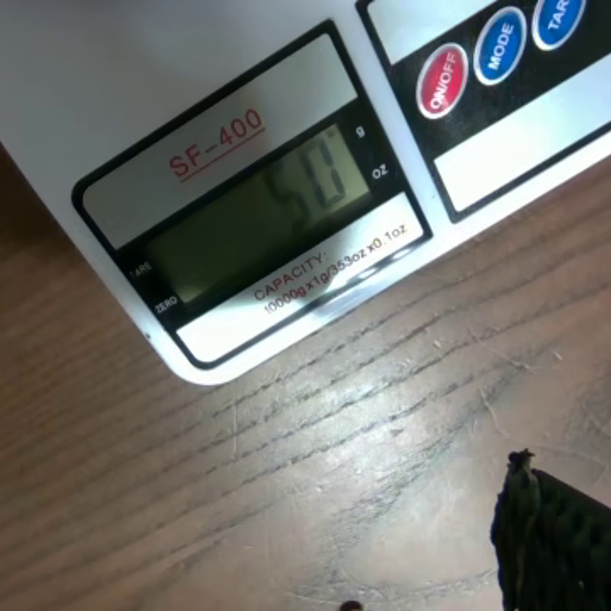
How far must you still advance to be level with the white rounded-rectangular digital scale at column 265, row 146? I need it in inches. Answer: About 2.2 inches
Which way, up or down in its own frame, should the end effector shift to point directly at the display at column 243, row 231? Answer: Up
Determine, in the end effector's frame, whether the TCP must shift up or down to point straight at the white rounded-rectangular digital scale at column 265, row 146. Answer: Up
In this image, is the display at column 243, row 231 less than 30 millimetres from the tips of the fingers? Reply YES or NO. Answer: NO
